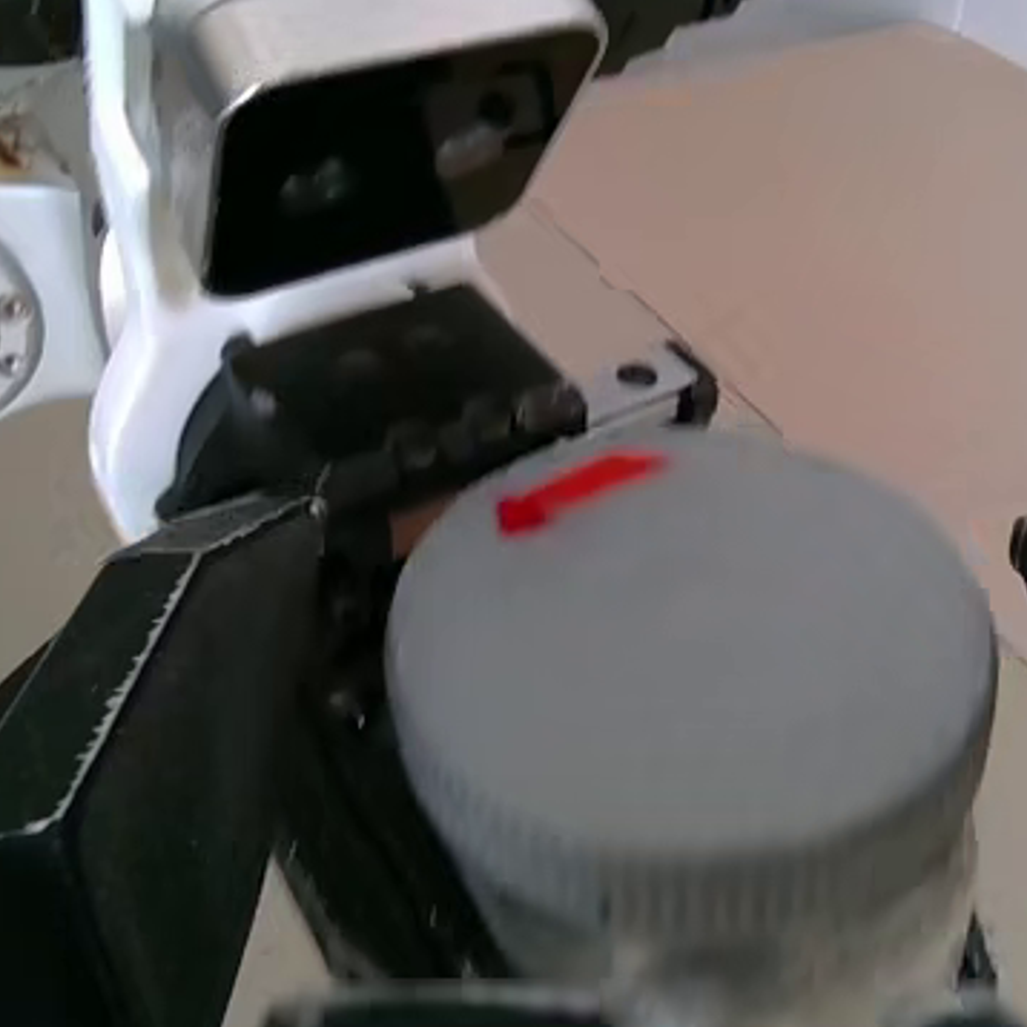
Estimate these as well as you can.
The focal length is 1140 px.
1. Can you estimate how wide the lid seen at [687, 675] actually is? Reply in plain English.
A grasp on the lid seen at [687, 675] requires a jaw opening of about 4.7cm.
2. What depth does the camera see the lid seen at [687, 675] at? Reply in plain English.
The lid seen at [687, 675] lies at roughly 8.5cm from the camera.
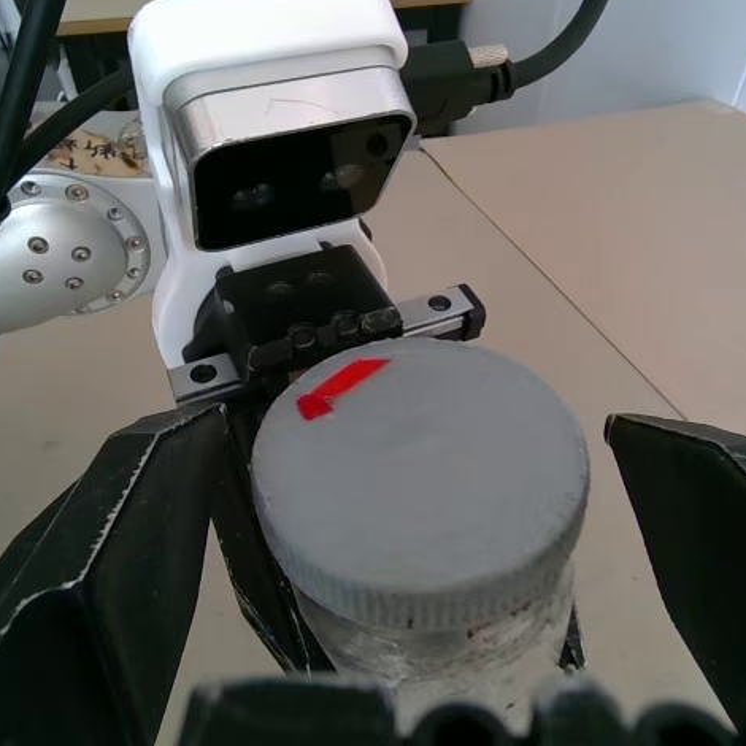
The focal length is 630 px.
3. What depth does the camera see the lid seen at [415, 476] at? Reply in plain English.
The lid seen at [415, 476] lies at roughly 8.5cm from the camera.
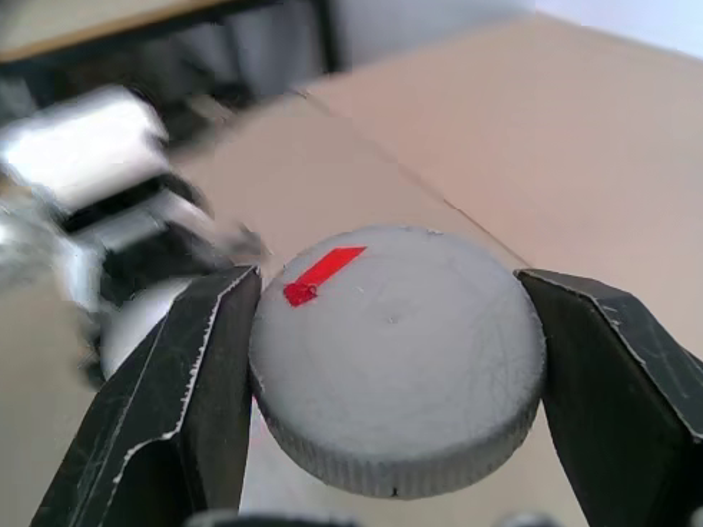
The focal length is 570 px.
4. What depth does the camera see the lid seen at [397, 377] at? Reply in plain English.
The lid seen at [397, 377] lies at roughly 8.2cm from the camera.
